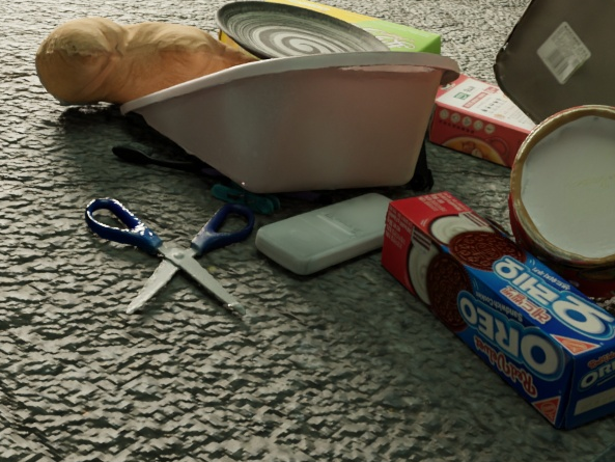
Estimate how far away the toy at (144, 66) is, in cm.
88.7
